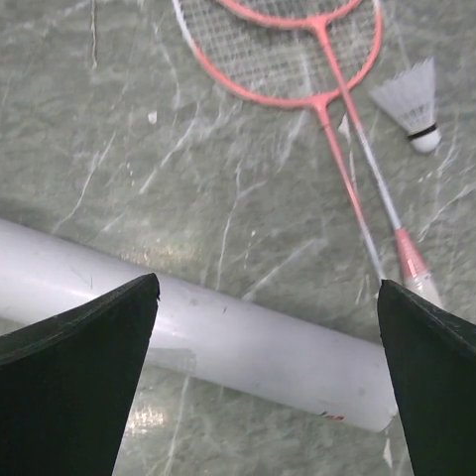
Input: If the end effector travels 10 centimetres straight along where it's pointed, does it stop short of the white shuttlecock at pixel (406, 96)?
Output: yes
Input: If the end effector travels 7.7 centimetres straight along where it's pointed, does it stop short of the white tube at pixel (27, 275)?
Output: no
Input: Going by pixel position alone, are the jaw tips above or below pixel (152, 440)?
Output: above
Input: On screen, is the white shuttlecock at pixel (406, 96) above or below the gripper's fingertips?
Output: above
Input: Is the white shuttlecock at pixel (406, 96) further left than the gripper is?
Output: no
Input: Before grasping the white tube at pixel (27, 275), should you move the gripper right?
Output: no
